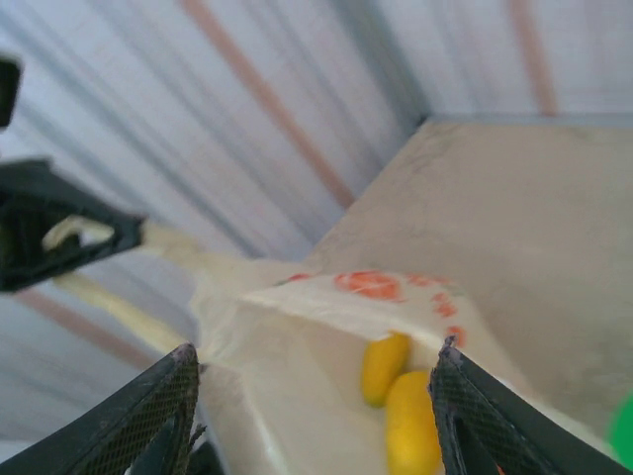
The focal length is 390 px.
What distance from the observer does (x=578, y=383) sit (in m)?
0.366

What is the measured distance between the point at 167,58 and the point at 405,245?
0.493 metres

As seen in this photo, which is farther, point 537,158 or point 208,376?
point 208,376

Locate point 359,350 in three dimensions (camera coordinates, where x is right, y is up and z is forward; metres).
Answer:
(0.063, -0.161, 0.541)

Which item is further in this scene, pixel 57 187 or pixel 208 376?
pixel 208 376

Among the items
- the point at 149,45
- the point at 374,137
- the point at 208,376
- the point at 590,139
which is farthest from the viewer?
the point at 374,137

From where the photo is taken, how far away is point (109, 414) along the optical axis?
65mm

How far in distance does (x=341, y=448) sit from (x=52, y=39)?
2.243ft

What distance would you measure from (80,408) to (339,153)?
0.706m

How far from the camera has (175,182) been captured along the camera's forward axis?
0.692m

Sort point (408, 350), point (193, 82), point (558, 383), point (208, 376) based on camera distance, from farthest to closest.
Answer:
point (208, 376) > point (193, 82) > point (408, 350) > point (558, 383)

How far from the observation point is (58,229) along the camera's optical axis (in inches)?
8.27

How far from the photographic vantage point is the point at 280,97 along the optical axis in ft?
2.438

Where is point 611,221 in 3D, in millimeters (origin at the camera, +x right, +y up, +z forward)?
(347, 16, 450)

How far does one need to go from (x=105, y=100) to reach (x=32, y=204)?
0.487m

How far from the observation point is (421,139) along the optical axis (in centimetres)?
80.2

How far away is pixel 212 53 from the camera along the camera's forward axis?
2.182 ft

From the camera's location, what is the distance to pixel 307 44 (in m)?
0.739

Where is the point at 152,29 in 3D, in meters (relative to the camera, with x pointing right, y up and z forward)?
(-0.256, 0.327, 0.614)

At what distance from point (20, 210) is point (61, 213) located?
24 millimetres

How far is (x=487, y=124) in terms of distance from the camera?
0.713 meters

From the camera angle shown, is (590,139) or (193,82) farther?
(193,82)

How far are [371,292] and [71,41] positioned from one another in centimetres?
58.3
